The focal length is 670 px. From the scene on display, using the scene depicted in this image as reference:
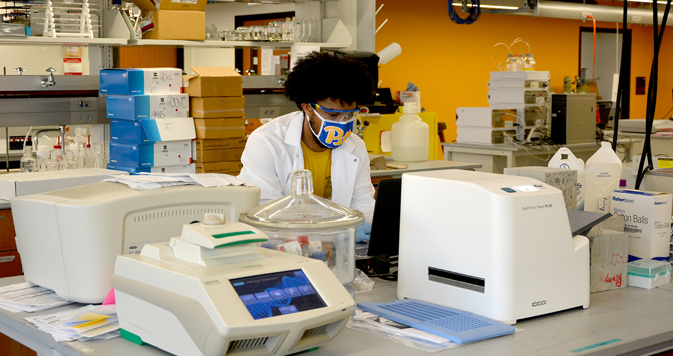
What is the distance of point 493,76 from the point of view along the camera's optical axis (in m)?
5.71

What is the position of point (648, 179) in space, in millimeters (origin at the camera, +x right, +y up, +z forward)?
(1090, -4, 2338)

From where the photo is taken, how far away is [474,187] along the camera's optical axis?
1.45 metres

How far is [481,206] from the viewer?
1438mm

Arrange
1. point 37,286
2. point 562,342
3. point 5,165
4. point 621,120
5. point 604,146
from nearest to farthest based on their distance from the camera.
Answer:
point 562,342
point 37,286
point 604,146
point 5,165
point 621,120

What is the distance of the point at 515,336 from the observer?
137cm

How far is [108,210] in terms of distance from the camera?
138 cm

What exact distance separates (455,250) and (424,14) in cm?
752

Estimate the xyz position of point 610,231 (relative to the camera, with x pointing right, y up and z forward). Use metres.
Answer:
(0.73, -0.14, 1.79)

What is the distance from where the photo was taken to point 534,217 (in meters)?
1.45

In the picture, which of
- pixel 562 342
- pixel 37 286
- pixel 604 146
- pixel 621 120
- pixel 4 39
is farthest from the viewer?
pixel 621 120

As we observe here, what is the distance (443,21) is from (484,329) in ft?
25.9

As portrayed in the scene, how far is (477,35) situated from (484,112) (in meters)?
3.98

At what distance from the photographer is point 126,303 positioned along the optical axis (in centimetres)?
126

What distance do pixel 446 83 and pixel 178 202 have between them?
25.7ft

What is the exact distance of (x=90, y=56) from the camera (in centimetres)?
400

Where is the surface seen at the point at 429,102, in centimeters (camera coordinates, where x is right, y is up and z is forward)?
(123, 99, 883)

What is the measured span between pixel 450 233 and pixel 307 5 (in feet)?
12.7

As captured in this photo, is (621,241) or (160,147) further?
(160,147)

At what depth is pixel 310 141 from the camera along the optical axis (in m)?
2.64

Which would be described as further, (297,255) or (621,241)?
(621,241)

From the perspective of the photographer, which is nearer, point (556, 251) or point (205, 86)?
point (556, 251)

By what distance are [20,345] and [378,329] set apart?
1065 mm
